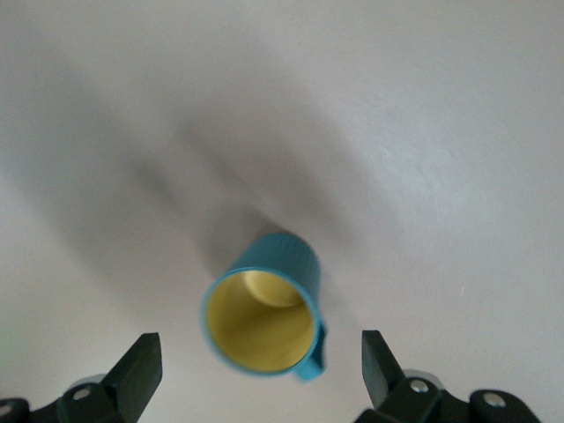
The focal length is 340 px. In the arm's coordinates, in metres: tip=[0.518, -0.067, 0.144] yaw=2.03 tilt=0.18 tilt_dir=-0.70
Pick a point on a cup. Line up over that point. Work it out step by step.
Cup: pixel (263, 325)
Where the gripper would land: (297, 249)
Error right in the image ≈ -0.025 m
Error up in the image ≈ -0.055 m
Image right, in the arm's axes = (cos(yaw), sin(yaw)) = (cos(2.03), sin(2.03)) = (-0.443, 0.896)
Image up, in the arm's axes = (-sin(yaw), cos(yaw)) = (-0.896, -0.443)
Move = error right × image right + error up × image up = -0.025 × (-0.443, 0.896) + (-0.055) × (-0.896, -0.443) = (0.060, 0.002) m
Goal = tip + move = (0.518, -0.067) + (0.060, 0.002) = (0.578, -0.065) m
Length of the move = √(0.060² + 0.002²) = 0.060 m
Lined up already (within 0.02 m)? 0.060 ≥ 0.02, so no
